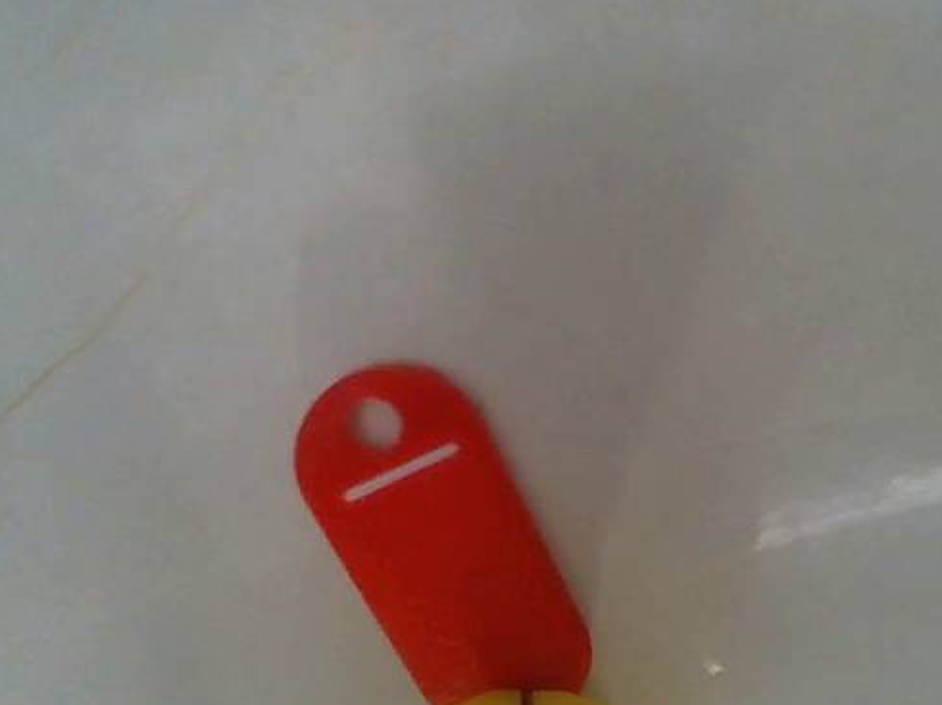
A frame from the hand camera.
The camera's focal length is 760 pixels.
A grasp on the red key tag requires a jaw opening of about 2.2 cm.
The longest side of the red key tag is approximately 4.2 cm.
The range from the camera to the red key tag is 8.5 cm.
